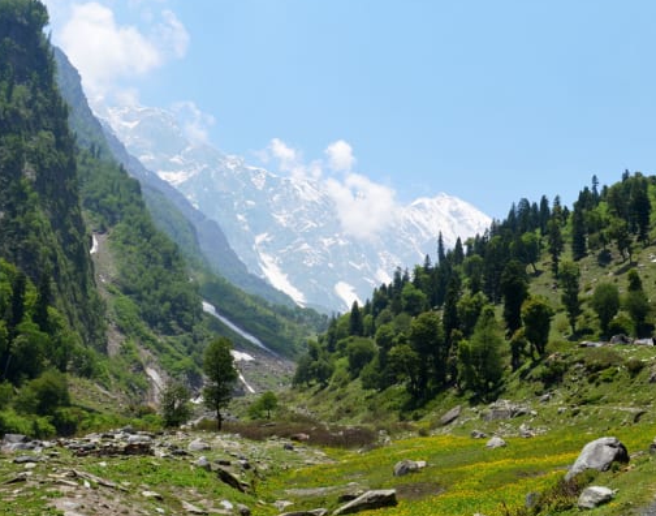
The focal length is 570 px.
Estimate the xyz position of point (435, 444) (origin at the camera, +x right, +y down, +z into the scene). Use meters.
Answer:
(12.08, 20.93, 62.63)

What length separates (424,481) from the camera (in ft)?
125

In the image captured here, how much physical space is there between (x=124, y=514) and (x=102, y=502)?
3.82 feet

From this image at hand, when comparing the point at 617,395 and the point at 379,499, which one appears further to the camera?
the point at 617,395

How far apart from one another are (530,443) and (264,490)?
25.5 meters

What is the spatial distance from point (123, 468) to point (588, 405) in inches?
2063

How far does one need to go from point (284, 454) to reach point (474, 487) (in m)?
34.2

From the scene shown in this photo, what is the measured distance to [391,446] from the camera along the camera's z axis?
70.7 m

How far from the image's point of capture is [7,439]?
64.5 metres

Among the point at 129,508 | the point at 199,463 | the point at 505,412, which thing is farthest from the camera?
the point at 505,412

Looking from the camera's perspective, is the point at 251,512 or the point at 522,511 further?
the point at 251,512

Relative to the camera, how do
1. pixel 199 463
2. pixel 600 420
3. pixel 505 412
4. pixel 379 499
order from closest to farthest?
1. pixel 379 499
2. pixel 199 463
3. pixel 600 420
4. pixel 505 412

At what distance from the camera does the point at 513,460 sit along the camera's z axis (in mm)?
41841

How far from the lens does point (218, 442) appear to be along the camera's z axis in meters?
65.5

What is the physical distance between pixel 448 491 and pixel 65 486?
820 inches

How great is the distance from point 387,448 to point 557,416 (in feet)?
68.0

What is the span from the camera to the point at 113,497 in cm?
2675

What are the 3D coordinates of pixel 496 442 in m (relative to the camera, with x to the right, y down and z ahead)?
(15.95, 17.41, 52.47)

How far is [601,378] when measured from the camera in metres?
69.3

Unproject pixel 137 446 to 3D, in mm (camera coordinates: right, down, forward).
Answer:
(-14002, 13919, 42711)

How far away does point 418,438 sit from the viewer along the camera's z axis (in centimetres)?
7581

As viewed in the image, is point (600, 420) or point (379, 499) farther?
point (600, 420)

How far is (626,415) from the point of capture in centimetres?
5423
